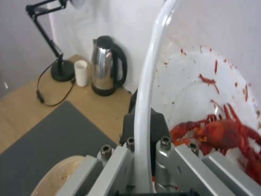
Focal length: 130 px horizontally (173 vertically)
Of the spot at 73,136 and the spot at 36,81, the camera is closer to the spot at 73,136.
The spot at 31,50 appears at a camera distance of 100.3 centimetres.
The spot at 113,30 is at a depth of 70.4 centimetres.
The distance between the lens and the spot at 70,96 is 72.2 centimetres.
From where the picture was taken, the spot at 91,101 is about 72.5 centimetres away.
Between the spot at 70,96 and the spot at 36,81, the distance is 21.8 centimetres.
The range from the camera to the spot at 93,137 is 61.0 centimetres.
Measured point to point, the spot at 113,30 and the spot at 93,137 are 42.7 centimetres apart.
